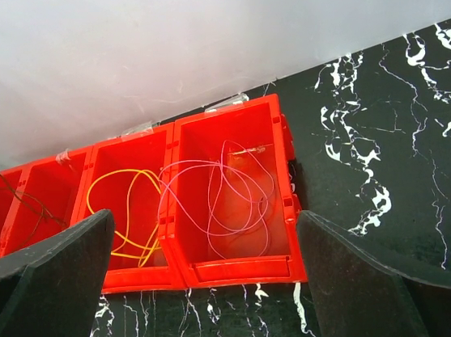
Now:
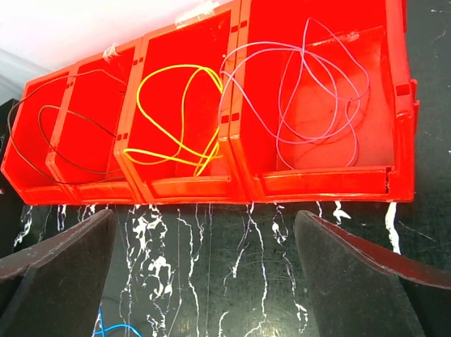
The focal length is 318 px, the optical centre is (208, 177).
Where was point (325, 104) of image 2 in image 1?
[244, 203]
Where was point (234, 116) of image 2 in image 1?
[170, 219]
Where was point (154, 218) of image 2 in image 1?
[101, 306]
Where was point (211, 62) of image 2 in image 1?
[151, 167]
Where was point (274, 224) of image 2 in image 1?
[209, 305]
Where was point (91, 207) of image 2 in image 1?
hidden
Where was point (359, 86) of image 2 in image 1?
[266, 190]
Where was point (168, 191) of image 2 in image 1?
[115, 282]
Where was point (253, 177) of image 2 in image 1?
[188, 267]
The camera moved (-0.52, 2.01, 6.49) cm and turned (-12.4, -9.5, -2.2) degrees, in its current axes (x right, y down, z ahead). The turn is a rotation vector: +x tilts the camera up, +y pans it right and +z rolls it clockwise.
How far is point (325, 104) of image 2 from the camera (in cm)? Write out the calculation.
Same point in image 1: (244, 203)
Lens distortion: small
With the camera's turn undone = (244, 203) rotated by (12.4, 9.5, 2.2) degrees = (300, 136)
Parallax in y = 136 - 104 = 32 px
Pixels from centre = 136 - 177 = -41 px
Depth = (focal length * move down - pixels from centre * move ahead) / parallax = (318 * 2.01 - (-41) * 6.49) / 32 = (639.18 - (-266.09)) / 32 = 905.27 / 32 = 28.3 cm
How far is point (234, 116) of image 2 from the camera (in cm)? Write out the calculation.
Same point in image 1: (170, 219)
Lens distortion: small
With the camera's turn undone = (170, 219) rotated by (12.4, 9.5, 2.2) degrees = (223, 149)
Parallax in y = 149 - 116 = 33 px
Pixels from centre = 149 - 177 = -28 px
Depth = (focal length * move down - pixels from centre * move ahead) / parallax = (318 * 2.01 - (-28) * 6.49) / 33 = (639.18 - (-181.72)) / 33 = 820.9 / 33 = 24.9 cm
